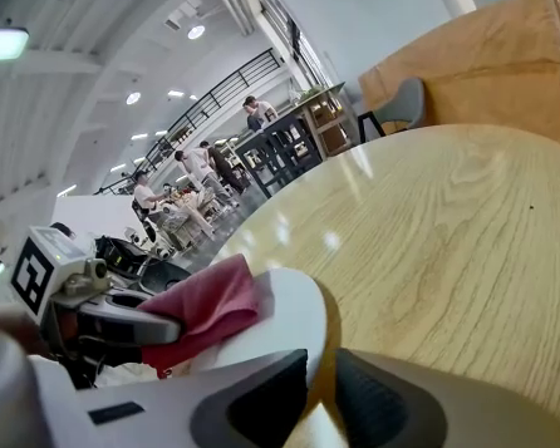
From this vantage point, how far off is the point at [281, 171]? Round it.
Around 2.62 m.

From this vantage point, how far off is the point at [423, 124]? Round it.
Around 0.79 m.

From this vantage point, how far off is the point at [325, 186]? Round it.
Around 0.34 m.

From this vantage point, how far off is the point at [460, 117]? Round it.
Around 0.60 m.

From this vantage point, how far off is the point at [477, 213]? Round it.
Around 0.10 m.

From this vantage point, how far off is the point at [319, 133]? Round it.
Around 2.00 m.

